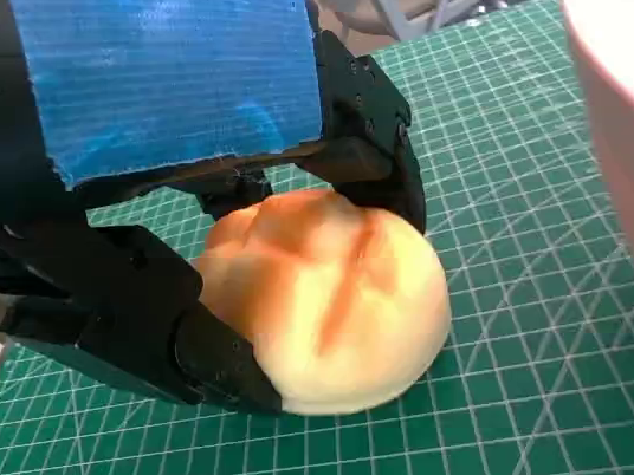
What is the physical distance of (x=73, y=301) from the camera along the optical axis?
0.073 m

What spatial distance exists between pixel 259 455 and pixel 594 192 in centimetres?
14.6

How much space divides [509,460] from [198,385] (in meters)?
0.081

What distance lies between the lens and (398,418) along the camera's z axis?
134 millimetres

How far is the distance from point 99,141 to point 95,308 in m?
0.032

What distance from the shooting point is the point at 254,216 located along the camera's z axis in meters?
0.124

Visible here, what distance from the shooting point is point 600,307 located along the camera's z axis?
0.137 m

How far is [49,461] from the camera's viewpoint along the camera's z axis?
16.4cm

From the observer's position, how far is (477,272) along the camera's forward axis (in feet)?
0.524

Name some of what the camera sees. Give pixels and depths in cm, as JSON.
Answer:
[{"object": "green mat", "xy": [531, 409], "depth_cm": 12.4}, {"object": "bun", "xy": [324, 297], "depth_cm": 11.8}]

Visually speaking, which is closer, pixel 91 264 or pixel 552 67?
pixel 91 264

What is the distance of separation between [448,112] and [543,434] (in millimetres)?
158

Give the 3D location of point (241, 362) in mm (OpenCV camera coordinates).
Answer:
(-17, 27, 103)

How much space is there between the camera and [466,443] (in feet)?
0.407

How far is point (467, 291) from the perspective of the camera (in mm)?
156

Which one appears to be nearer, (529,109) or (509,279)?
(509,279)

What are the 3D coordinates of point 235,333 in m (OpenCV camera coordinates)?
(-0.018, 0.021, 0.103)

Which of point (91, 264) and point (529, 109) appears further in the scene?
point (529, 109)
